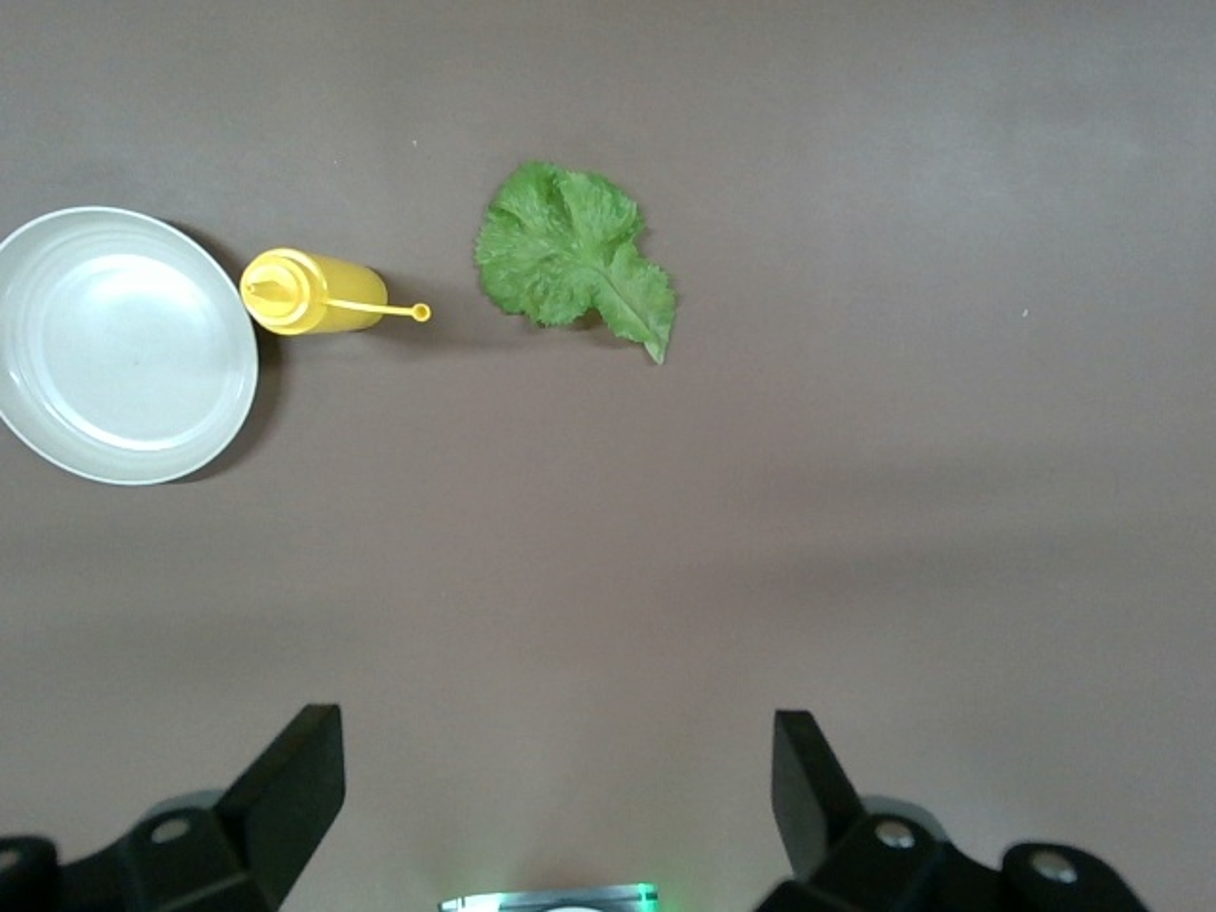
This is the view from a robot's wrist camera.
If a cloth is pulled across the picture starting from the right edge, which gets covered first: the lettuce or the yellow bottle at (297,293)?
the lettuce
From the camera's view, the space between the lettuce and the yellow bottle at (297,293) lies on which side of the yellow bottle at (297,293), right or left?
right
